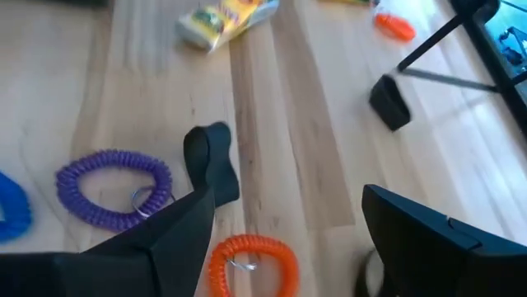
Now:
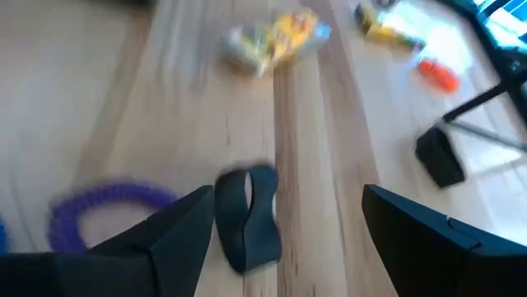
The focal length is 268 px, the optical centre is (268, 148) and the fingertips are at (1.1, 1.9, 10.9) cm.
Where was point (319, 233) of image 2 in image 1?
[278, 177]
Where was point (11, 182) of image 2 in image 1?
[23, 162]
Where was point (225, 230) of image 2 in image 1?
[194, 180]
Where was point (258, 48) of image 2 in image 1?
[211, 26]
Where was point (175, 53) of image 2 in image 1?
[138, 41]
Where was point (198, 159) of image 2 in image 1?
[168, 129]
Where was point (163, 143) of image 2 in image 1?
[137, 119]
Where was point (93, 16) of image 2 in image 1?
[60, 19]
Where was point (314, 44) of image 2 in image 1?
[266, 14]
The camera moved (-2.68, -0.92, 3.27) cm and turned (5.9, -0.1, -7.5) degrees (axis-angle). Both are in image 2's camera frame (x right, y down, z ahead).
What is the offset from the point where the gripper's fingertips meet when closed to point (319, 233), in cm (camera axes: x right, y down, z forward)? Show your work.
Match in image 1: (278, 177)
Lens distortion: small
Without the rotation = (278, 177) rotated by (-5.9, 0.1, 7.5) degrees = (273, 206)
Shift in x = 273 - 319 = -46 px
Pixels from centre = 273 - 268 = 5 px
Depth = (focal length × move right - pixels from centre × move ahead) / shift = (268 × (-2.68) - 5 × 3.27) / (-46) = (-718.24 - 16.35) / (-46) = -734.59 / (-46) = 16.0 cm
Right of the camera = (x - centre x) × depth / focal length = (319 - 268) × 16.0 / 268 = 3.0 cm
Down from the camera = (y - centre y) × depth / focal length = (233 - 148) × 16.0 / 268 = 5.1 cm
From the fingertips = (right, down, depth) - fingertips = (3.0, 5.1, 16.0) - (1.1, 1.9, 10.9) = (1.9, 3.2, 5.1) cm
Between the fingers? no
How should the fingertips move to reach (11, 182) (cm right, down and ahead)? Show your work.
Match in image 1: (23, 162)
Lens distortion: small
Without the rotation = (23, 162) rotated by (-5.9, 0.1, 7.5) degrees = (21, 157)
Shift in y = 157 - 182 = -25 px
Pixels from centre = 157 - 148 = 9 px
Depth = (focal length × move down - pixels from centre × move ahead) / shift = (268 × (-0.92) - 9 × 3.27) / (-25) = (-246.56 - 29.43) / (-25) = -275.99 / (-25) = 11.0 cm
Right of the camera ≈ -10.8 cm
Down from the camera ≈ 1.4 cm
From the fingertips = (right, down, depth) - fingertips = (-10.8, 1.4, 11.0) - (1.1, 1.9, 10.9) = (-11.9, -0.5, 0.1) cm
Between the fingers? no
